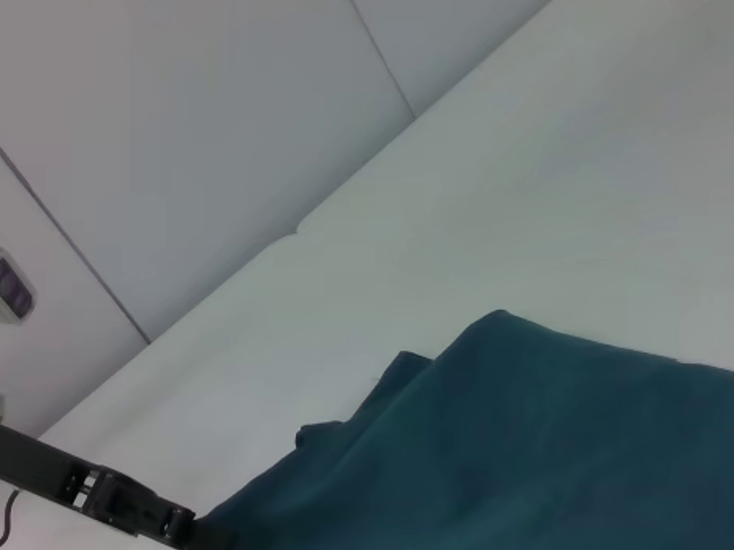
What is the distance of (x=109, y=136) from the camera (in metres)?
0.92

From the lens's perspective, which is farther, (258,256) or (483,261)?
(258,256)

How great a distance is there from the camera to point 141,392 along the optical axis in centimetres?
85.7

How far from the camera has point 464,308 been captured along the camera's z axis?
0.67 m

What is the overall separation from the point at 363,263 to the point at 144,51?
0.997 feet

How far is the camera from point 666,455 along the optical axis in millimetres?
451

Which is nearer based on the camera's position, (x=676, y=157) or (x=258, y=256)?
(x=676, y=157)

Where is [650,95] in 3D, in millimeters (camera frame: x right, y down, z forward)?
(234, -148, 790)

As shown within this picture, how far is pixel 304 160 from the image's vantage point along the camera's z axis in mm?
1030

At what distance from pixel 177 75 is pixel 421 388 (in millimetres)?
501

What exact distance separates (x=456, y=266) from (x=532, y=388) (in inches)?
7.81

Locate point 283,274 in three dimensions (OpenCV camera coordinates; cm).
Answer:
(-7.9, -0.1, 90.6)

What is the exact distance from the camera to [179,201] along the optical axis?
0.96 metres

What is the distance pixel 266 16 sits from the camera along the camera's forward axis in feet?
3.21

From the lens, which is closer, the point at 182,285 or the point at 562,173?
the point at 562,173

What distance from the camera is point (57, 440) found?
0.87 meters

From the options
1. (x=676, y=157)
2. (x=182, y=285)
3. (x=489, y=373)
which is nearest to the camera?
(x=489, y=373)

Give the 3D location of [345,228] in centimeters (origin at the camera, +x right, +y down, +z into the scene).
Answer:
(-2.1, -4.5, 92.0)

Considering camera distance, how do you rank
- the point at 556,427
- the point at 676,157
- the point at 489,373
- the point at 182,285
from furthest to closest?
the point at 182,285 > the point at 676,157 > the point at 489,373 > the point at 556,427

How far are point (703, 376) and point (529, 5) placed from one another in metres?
0.77

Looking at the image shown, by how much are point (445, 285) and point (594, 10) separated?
482mm

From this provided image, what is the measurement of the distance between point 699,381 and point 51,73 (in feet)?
2.13

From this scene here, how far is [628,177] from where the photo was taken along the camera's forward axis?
2.284ft
